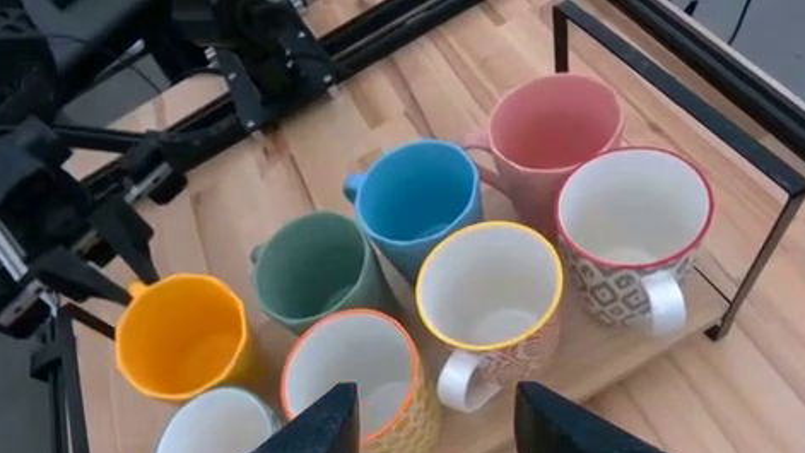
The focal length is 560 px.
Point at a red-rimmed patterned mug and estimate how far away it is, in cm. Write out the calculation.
Pixel: (636, 195)
Edge pixels: (558, 217), (694, 252)
Size in pixels = sqrt((694 - 558)^2 + (252 - 217)^2) = 140 px
Actual size ≈ 7.7 cm
Distance = focal length * actual size / size in pixels = 560 * 7.7 / 140 = 30.8 cm
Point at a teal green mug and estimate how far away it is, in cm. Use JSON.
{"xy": [317, 276], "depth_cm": 43.4}
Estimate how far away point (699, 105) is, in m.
0.298
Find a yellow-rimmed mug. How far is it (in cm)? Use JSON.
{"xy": [187, 352], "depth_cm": 41.9}
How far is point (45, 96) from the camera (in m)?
0.427
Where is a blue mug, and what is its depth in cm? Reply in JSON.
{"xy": [416, 195], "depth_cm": 43.5}
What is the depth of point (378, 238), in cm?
38.0
